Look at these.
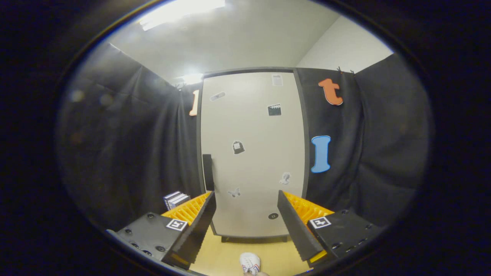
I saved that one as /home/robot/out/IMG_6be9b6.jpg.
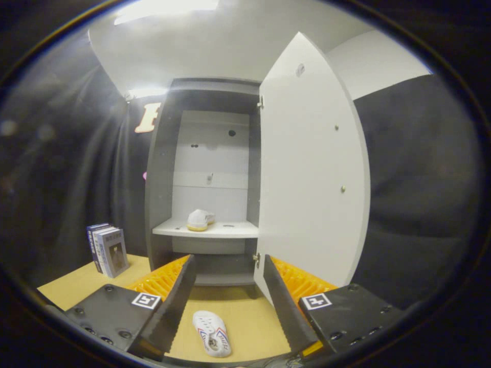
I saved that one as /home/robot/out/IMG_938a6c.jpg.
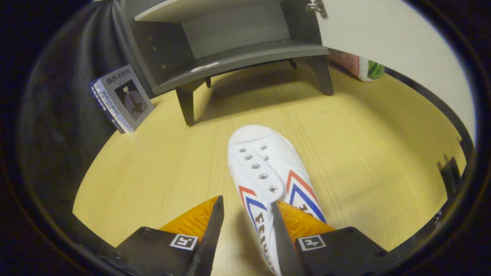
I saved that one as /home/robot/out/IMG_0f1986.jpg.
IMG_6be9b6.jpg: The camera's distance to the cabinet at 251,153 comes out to 38.7 centimeters.
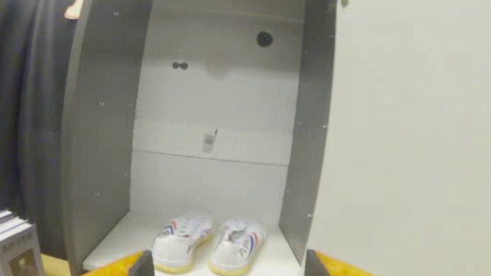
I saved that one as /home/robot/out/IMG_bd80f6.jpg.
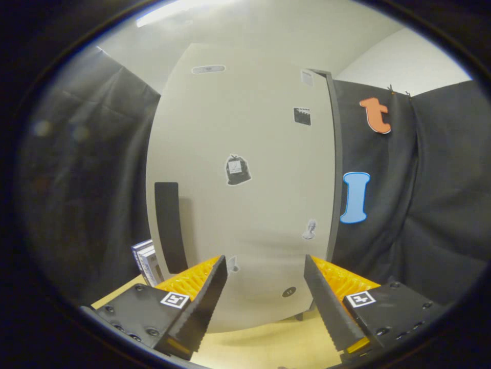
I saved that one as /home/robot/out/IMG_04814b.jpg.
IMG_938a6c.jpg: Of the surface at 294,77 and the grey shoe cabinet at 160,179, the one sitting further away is the grey shoe cabinet at 160,179.
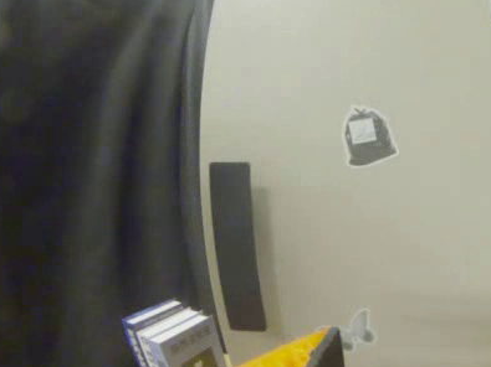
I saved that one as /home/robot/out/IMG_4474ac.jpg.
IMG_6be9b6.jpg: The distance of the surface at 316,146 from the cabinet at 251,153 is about 64.7 centimeters.
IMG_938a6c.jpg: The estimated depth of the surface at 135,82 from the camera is 161.7 centimeters.
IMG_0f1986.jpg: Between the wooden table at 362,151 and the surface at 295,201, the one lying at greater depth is the wooden table at 362,151.
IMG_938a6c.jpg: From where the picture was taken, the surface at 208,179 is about 74.4 centimeters away.
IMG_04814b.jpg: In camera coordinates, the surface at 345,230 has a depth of 75.3 centimeters.
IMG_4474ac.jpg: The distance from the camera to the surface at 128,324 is 67.9 centimeters.
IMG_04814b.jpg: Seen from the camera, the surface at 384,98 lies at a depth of 60.2 centimeters.
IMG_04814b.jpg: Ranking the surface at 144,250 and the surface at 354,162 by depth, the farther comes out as the surface at 354,162.
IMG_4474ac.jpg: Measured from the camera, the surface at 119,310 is 100.0 centimeters away.
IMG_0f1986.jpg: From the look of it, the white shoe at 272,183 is 14.5 centimeters from the camera.
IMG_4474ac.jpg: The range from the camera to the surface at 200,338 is 72.6 centimeters.
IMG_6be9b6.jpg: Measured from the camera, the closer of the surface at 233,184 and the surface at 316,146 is the surface at 233,184.
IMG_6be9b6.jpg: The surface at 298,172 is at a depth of 37.3 centimeters.
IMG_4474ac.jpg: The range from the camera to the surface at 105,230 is 99.7 centimeters.
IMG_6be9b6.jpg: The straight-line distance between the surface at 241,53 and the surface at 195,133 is 175.7 centimeters.
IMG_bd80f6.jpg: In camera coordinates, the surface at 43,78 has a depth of 90.0 centimeters.
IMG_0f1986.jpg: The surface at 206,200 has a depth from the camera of 20.5 centimeters.
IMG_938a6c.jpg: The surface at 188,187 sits 72.4 centimeters from the camera.
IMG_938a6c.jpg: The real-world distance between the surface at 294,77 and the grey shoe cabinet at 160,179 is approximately 53.6 centimeters.
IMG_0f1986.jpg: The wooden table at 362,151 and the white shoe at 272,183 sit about 16.1 centimeters from each other.
